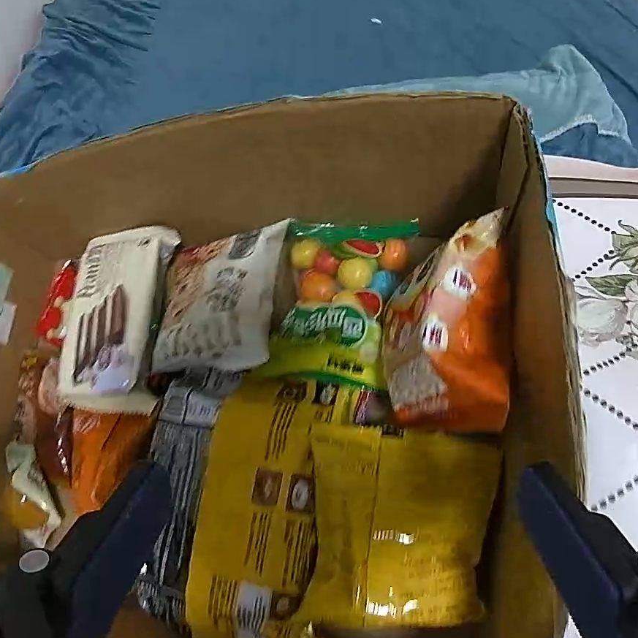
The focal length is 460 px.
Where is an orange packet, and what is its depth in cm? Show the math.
Pixel: (449, 329)
Edges: (446, 242), (446, 430)
Apparent size = 430 - 242 = 188 px
Physical size ≈ 7.7 cm
Depth = focal length · physical size / apparent size = 460 · 7.7 / 188 = 18.8 cm
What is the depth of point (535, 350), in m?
0.15
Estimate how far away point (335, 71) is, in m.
0.75
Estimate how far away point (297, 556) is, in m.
0.19
